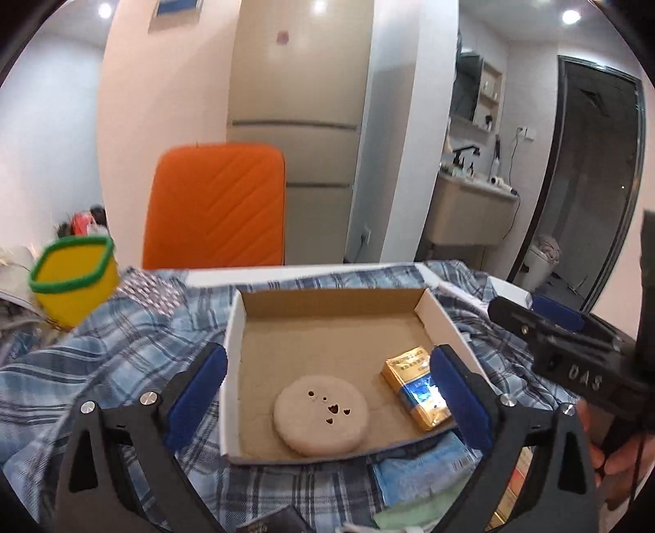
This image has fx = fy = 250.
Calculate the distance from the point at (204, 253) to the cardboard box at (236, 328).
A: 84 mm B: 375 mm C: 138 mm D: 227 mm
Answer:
B
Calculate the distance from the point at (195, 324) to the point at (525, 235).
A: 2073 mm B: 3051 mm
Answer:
A
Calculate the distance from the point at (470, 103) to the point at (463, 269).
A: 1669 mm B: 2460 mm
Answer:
A
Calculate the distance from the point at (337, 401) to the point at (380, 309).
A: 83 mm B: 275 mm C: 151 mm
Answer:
C
